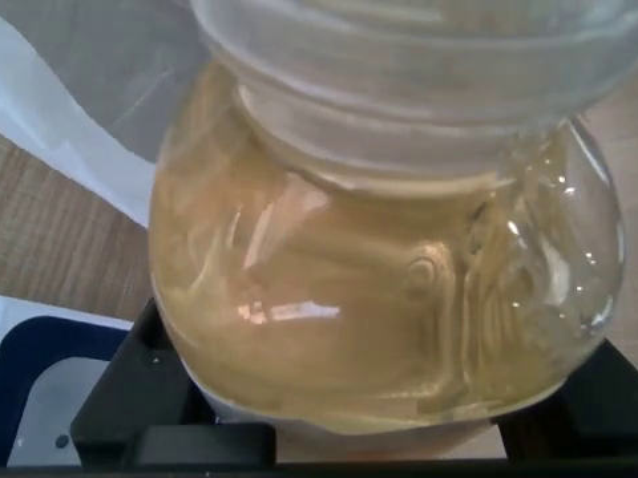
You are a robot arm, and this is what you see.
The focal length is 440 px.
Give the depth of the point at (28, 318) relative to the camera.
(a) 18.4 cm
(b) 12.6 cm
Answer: (b) 12.6 cm
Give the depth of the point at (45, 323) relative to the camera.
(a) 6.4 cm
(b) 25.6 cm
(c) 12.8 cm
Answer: (c) 12.8 cm
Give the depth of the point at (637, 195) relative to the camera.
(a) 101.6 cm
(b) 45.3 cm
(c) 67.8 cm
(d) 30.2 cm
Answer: (d) 30.2 cm
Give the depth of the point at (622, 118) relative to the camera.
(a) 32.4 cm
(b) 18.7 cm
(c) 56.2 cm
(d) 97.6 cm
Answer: (a) 32.4 cm
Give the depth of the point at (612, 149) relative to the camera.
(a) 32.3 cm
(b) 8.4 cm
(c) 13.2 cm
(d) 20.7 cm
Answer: (a) 32.3 cm
